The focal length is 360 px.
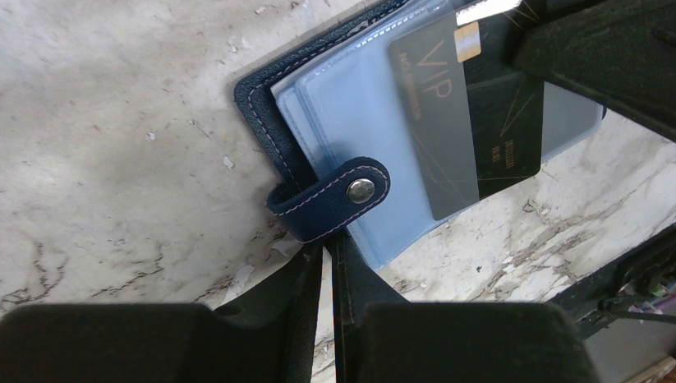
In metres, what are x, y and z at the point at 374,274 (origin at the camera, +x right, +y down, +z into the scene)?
(0.010, 0.023, 0.097)

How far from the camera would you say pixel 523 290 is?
0.26 metres

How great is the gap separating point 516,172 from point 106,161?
0.15 metres

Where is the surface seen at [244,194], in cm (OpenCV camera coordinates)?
(-3.3, 0.1, 12.6)

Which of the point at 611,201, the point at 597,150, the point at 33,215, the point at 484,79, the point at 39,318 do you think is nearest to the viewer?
the point at 39,318

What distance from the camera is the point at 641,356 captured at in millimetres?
550

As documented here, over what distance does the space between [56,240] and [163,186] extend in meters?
0.03

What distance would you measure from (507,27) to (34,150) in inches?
5.76

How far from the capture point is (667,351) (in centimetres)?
61.1

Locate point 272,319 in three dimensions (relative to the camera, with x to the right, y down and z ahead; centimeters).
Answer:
(-1.2, 2.3, 6.2)

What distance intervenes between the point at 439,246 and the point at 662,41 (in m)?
0.12

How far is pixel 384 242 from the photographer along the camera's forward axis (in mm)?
150

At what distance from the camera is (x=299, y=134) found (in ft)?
0.37

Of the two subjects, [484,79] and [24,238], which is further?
[484,79]

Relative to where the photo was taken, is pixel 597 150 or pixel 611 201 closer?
pixel 597 150

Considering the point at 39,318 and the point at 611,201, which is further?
the point at 611,201

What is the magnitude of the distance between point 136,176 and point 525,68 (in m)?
0.13

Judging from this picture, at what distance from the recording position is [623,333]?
43.4cm

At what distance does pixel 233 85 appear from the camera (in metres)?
0.11

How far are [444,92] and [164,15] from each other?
8.8 centimetres

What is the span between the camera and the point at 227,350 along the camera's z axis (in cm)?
4.1

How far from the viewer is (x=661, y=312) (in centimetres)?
41.0

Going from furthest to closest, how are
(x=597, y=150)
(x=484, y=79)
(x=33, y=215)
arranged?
(x=597, y=150)
(x=484, y=79)
(x=33, y=215)
